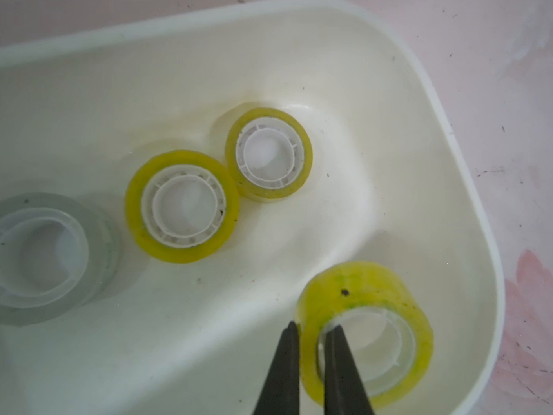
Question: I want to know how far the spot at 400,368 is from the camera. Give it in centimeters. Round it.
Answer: 10 centimeters

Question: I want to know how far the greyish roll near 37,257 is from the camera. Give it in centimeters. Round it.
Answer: 13 centimeters

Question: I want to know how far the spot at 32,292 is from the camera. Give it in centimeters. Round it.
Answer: 12 centimeters

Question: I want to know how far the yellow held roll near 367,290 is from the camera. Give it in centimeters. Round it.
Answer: 9 centimeters

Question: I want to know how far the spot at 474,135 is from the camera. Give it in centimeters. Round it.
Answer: 19 centimeters

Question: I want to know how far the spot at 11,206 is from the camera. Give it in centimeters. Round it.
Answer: 12 centimeters

